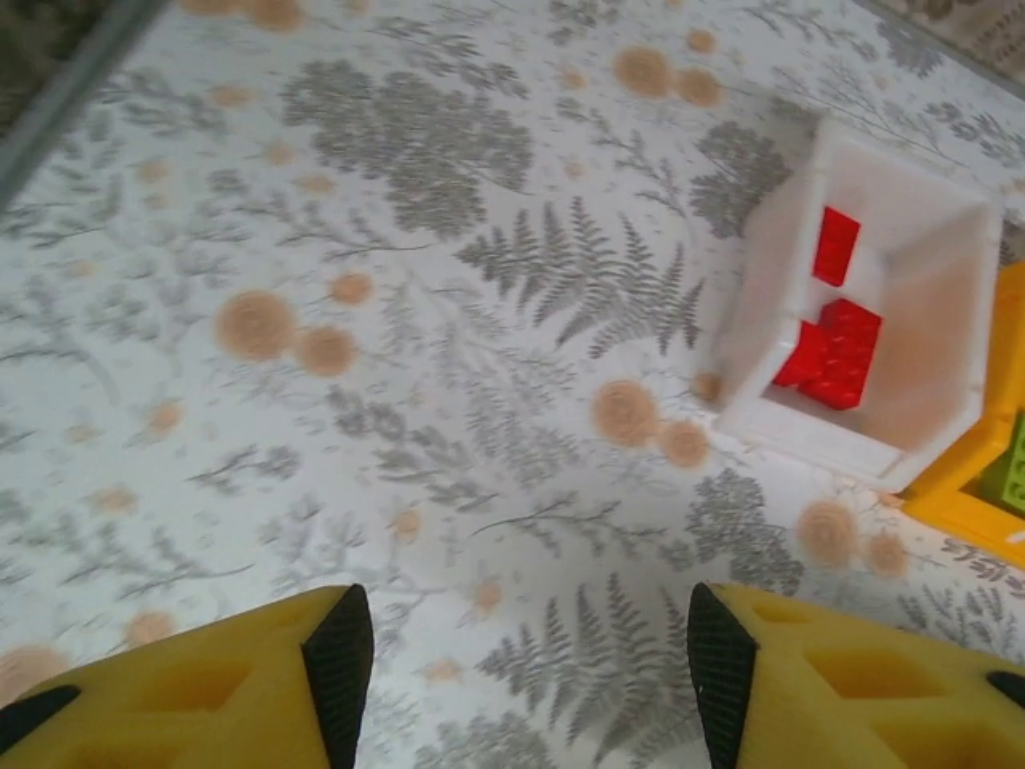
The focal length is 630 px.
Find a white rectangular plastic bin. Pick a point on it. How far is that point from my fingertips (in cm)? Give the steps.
Where the fingertips would meet: at (529, 613), depth ≈ 9.4 cm
White rectangular plastic bin: at (926, 252), depth ≈ 40.1 cm
Forward = object depth - fingertip depth = 40.1 - 9.4 = 30.7 cm
Right of the fingertips ≈ 26.3 cm
Down from the fingertips ≈ -12.1 cm
Distance = √(forward² + right² + down²) = √(30.7² + 26.3² + (-12.1)²) = 42.2 cm
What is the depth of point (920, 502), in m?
0.36
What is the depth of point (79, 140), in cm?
34.6
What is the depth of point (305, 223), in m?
0.36
